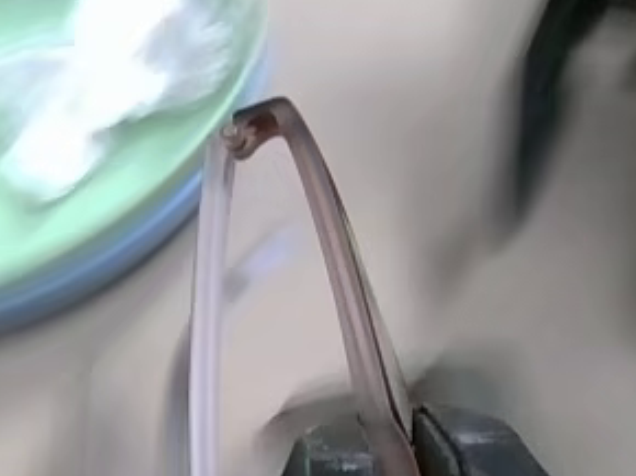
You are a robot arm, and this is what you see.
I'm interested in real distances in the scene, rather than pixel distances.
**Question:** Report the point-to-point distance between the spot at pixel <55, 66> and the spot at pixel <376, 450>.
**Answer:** They're about 265 mm apart.

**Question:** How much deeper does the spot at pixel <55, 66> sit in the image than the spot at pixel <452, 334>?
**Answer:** Something like 88 mm.

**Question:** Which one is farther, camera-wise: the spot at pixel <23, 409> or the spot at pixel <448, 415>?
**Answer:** The spot at pixel <23, 409> is more distant.

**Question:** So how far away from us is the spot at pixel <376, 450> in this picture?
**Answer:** Estimated at 84 mm.

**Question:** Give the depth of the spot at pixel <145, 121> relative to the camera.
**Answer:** Approximately 293 mm.

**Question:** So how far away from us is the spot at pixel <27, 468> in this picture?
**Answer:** Roughly 215 mm from the viewpoint.

